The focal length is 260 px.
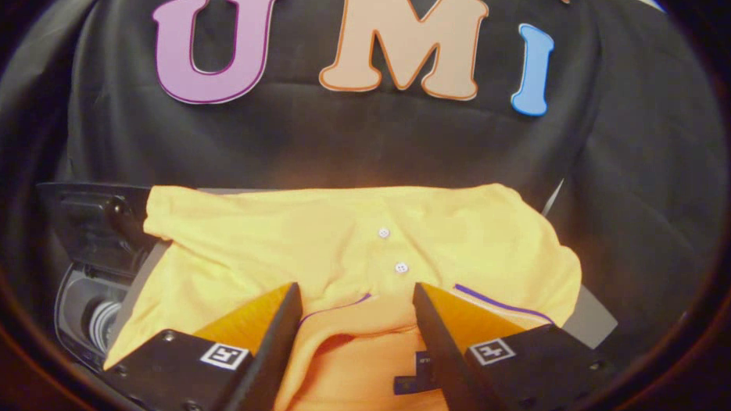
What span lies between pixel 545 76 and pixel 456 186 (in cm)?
42.4

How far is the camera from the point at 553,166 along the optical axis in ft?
2.10

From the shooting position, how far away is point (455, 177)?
57.7 cm

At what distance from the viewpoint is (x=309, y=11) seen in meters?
0.31

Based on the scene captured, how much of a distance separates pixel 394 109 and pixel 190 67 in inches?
16.27

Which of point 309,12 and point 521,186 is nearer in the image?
point 309,12

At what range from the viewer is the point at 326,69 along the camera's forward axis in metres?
0.38

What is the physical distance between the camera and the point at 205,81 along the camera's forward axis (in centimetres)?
35.3

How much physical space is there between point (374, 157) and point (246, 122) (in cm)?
26.6

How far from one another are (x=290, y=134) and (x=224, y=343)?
0.44m

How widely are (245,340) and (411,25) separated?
0.52 meters

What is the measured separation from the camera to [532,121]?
1.725 ft

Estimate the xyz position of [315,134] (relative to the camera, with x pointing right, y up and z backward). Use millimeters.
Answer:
(-94, 153, -456)

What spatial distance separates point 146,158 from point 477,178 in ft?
2.55

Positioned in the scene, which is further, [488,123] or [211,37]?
[488,123]

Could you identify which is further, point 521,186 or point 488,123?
point 521,186

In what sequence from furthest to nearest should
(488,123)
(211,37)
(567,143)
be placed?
(567,143) > (488,123) > (211,37)

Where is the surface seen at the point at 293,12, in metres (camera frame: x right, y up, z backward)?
(-0.123, 0.378, -0.303)

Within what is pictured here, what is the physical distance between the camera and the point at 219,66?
1.122 feet

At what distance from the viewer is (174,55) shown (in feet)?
0.97

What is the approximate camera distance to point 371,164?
51.6cm

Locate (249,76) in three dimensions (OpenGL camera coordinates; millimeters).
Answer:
(-209, 260, -369)

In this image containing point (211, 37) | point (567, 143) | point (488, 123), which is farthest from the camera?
point (567, 143)
